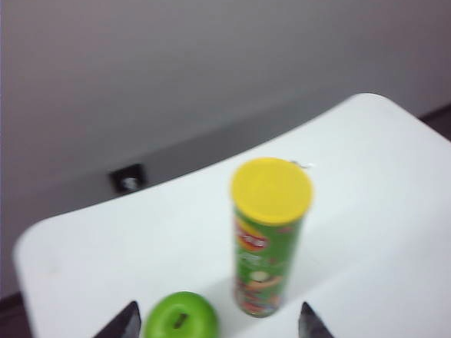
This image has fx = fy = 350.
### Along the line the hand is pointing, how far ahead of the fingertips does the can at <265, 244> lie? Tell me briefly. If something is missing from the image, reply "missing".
6.2 inches in the pointing direction.

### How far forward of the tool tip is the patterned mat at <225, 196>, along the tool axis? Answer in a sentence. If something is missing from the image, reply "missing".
missing

